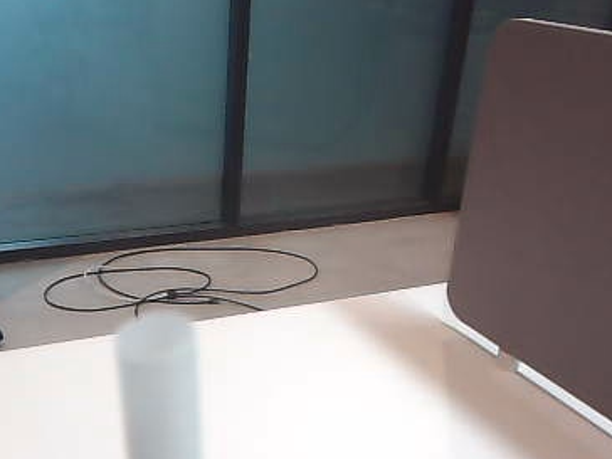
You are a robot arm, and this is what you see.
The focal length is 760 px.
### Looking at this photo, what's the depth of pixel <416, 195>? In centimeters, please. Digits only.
349.2

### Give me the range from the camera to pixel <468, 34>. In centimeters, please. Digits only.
327.8

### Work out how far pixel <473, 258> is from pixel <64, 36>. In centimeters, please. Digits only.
199.1

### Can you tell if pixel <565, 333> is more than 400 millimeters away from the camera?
yep

